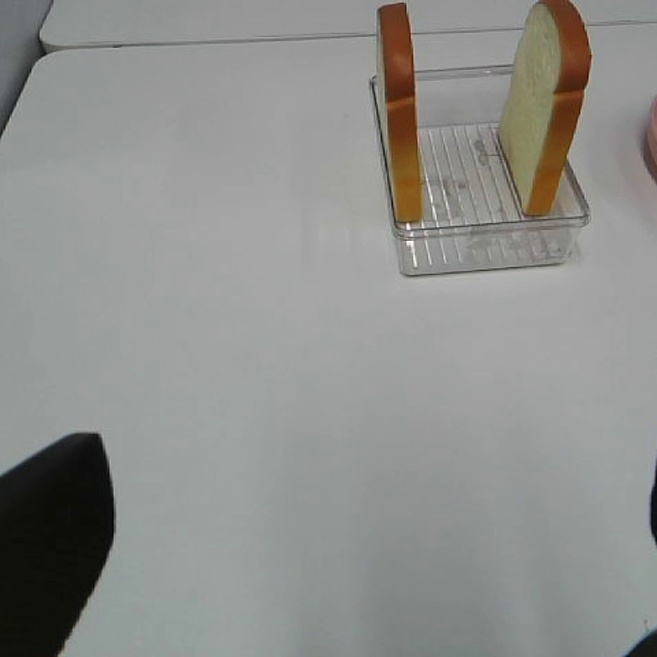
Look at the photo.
claw alignment to the bread slice at (398, 112): right 1.6 cm, up 2.9 cm
the bread slice at (398, 112) forward distance from tips along the gripper's axis: 35.8 cm
